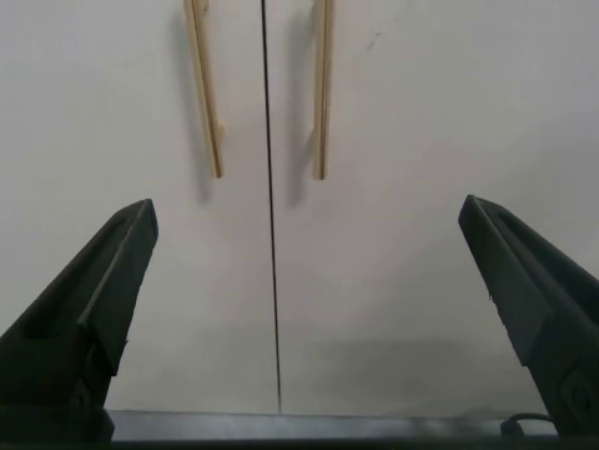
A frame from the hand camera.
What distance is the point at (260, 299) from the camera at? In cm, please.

43.7 cm.

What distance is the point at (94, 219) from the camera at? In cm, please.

35.3 cm.

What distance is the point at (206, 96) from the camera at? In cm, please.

26.8 cm.

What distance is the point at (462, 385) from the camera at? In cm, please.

58.9 cm.

